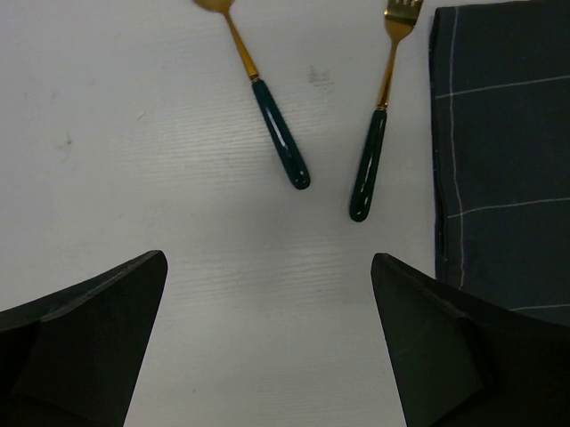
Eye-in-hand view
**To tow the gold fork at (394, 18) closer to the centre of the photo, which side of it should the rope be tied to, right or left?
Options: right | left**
left

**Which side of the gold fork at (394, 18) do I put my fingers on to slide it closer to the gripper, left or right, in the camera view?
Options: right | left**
right

